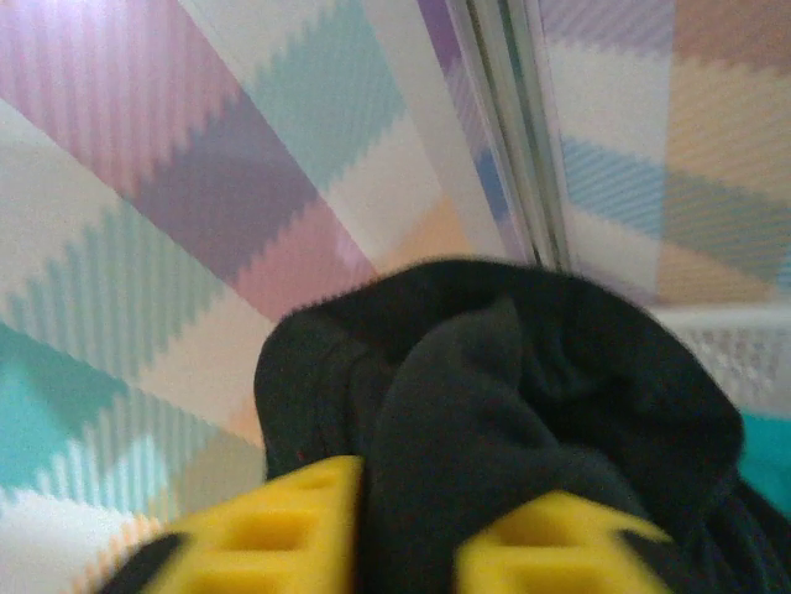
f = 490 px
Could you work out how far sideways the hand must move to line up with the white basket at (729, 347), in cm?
right 24.1

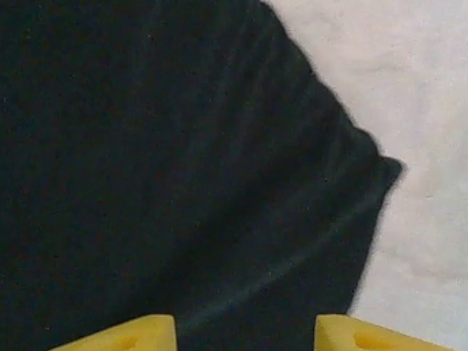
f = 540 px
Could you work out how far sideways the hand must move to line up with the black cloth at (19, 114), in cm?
left 7.7

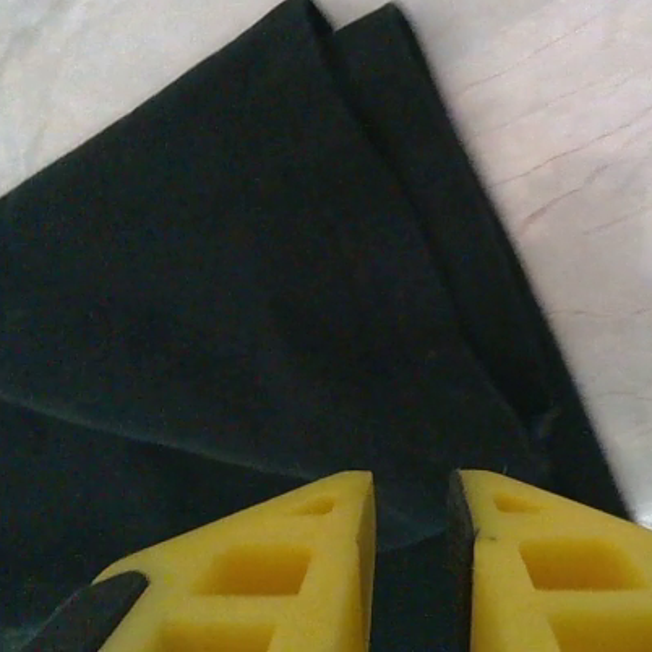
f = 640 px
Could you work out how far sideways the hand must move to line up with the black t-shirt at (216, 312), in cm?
left 5.6

